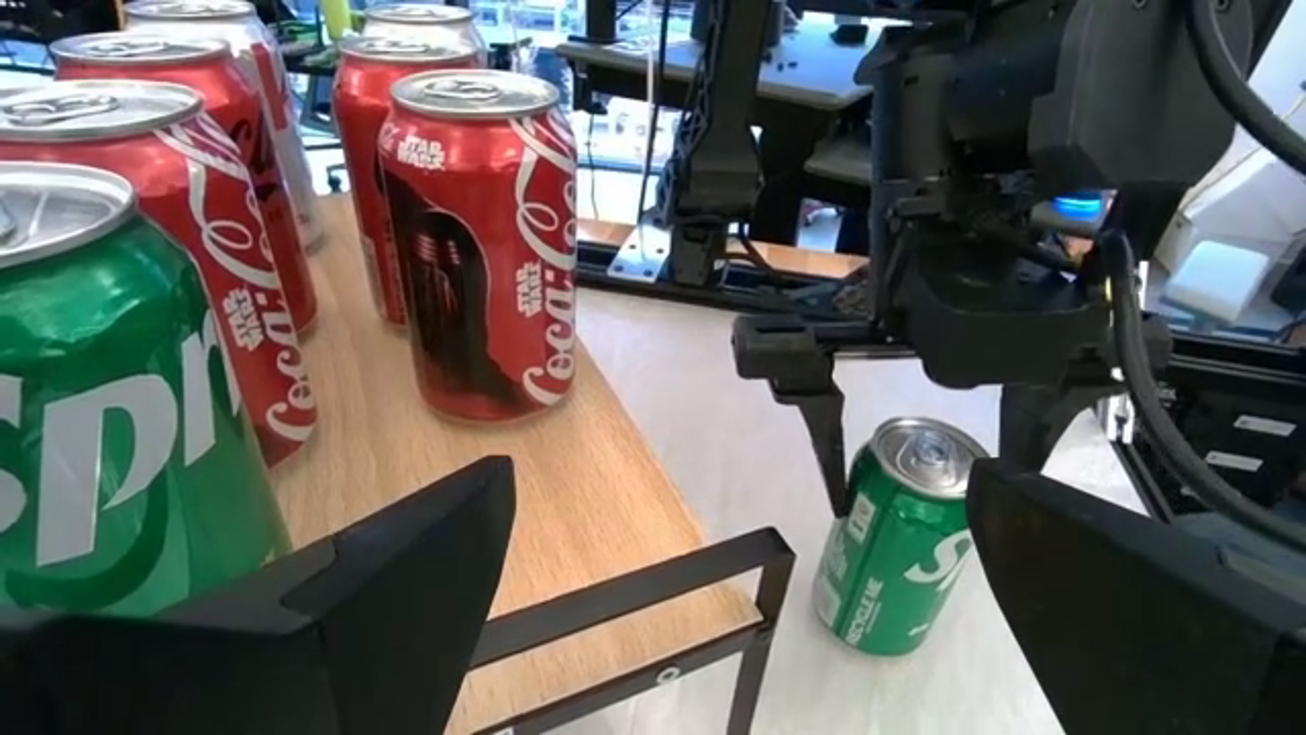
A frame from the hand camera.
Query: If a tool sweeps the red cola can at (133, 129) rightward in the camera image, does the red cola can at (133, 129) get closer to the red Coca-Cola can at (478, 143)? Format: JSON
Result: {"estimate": "yes"}
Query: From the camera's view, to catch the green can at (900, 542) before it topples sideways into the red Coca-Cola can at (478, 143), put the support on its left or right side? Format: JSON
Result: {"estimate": "left"}
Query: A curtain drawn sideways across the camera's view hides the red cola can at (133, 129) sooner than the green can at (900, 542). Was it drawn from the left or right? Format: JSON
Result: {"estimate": "left"}
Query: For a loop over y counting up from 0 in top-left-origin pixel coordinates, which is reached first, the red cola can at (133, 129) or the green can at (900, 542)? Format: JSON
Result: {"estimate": "the red cola can"}
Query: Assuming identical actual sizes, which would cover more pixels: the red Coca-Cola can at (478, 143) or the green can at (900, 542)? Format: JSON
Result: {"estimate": "the red Coca-Cola can"}
